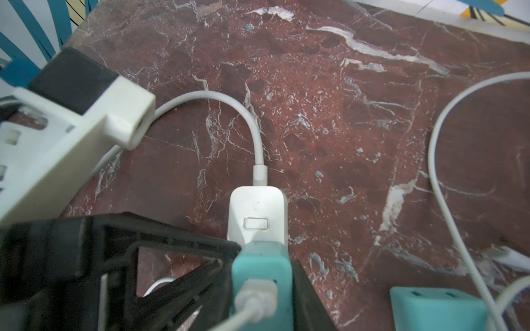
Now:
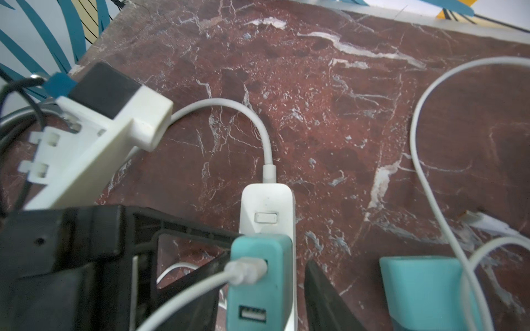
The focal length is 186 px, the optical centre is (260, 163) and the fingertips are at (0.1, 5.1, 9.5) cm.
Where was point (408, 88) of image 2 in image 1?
[429, 97]
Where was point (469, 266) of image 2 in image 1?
[497, 310]
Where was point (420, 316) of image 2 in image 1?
out of view
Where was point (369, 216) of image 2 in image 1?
[380, 240]
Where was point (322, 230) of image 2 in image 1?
[328, 252]
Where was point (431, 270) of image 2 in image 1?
[452, 311]
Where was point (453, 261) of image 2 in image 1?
[477, 303]
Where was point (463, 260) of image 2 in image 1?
[489, 302]
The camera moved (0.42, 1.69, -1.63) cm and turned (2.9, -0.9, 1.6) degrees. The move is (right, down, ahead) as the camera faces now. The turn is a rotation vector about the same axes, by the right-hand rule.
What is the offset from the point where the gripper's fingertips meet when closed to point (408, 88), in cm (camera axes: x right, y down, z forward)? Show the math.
In image 1: (429, 97)
Lens distortion: small
With the camera's turn undone = (429, 97) rotated by (-2.9, 0.9, -1.6) degrees = (430, 102)
Parallax in x = 430 − 408 = 22 px
Pixels from centre = 430 − 260 = 170 px
Depth = (focal length × move right − pixels from centre × move ahead) / parallax = (186 × 0.42 − 170 × (-1.63)) / 22 = (78.12 − (-277.1)) / 22 = 355.22 / 22 = 16.1 cm
Right of the camera ≈ 12.9 cm
Down from the camera ≈ -6.1 cm
Offset = (right, down, depth) − fingertips = (12.9, -6.1, 16.1) − (0.1, 5.1, 9.5) = (12.8, -11.2, 6.6) cm
Between the fingers? no
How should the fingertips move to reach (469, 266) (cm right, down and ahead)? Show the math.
In image 1: (497, 310)
Lens distortion: small
With the camera's turn undone = (497, 310) rotated by (-2.9, 0.9, -1.6) degrees = (520, 322)
Parallax in y = 322 − 266 = 56 px
Pixels from centre = 322 − 163 = 159 px
Depth = (focal length × move down − pixels from centre × move ahead) / parallax = (186 × 1.69 − 159 × (-1.63)) / 56 = (314.34 − (-259.17)) / 56 = 573.51 / 56 = 10.2 cm
Right of the camera ≈ 11.5 cm
Down from the camera ≈ 5.3 cm
Offset = (right, down, depth) − fingertips = (11.5, 5.3, 10.2) − (0.1, 5.1, 9.5) = (11.4, 0.2, 0.7) cm
Between the fingers? no
